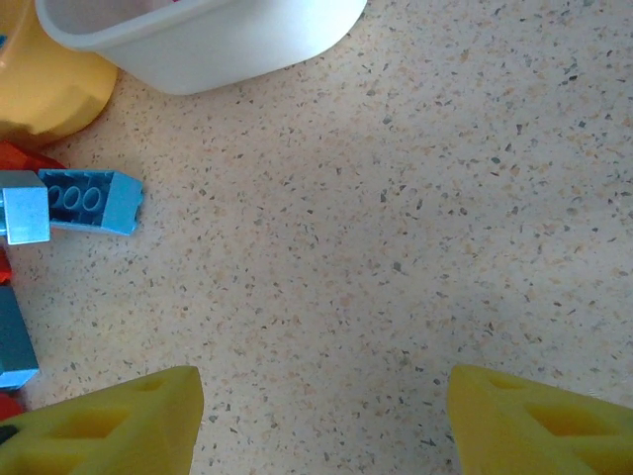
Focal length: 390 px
please estimate depth for the spot at 39,293 Answer: ~239 millimetres
Work out how far the spot at 326,234 is from the spot at 426,70. Answer: ~87 millimetres
Of the spot at 500,457 and the spot at 426,70, which one is farther from the camera? Answer: the spot at 426,70
Can you tell how far the spot at 326,234 is from the camera? Answer: ~178 millimetres
The spot at 254,409 and the spot at 65,329: which one is nearer to the camera? Answer: the spot at 254,409
